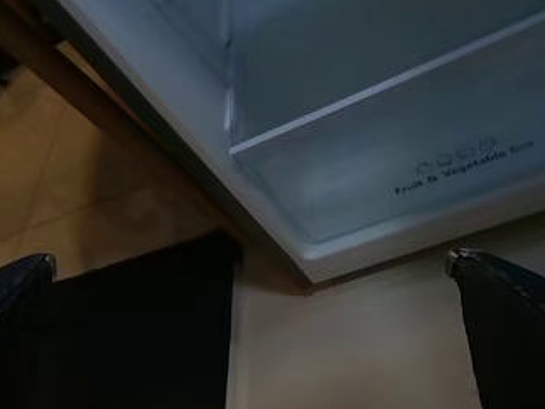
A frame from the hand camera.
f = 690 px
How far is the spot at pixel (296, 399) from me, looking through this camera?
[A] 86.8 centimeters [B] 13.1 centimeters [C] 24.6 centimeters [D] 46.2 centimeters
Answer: [A]
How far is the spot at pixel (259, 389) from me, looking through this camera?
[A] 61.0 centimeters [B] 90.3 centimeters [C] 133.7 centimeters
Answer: [B]
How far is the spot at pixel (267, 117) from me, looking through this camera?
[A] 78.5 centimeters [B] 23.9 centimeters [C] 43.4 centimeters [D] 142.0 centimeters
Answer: [A]
